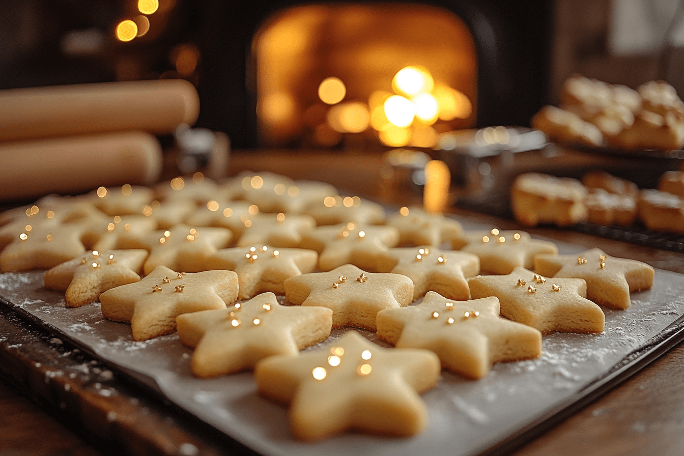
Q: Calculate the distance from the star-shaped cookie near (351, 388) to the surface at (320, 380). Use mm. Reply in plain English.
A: A straight line from the star-shaped cookie near (351, 388) to the surface at (320, 380) would be 13 mm long.
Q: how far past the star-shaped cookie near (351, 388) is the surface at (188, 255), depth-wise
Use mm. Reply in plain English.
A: The surface at (188, 255) sits deeper in the scene than the star-shaped cookie near (351, 388), by 106 mm.
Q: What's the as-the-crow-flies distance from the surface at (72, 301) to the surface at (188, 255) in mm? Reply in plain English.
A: distance from the surface at (72, 301) to the surface at (188, 255) is roughly 63 mm
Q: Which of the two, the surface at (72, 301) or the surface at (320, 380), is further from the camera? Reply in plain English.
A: Between the surface at (72, 301) and the surface at (320, 380), the greater distance from the camera belongs to the surface at (72, 301).
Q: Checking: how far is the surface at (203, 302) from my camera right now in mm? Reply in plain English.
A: Looking through the camera, the surface at (203, 302) is about 398 mm away.
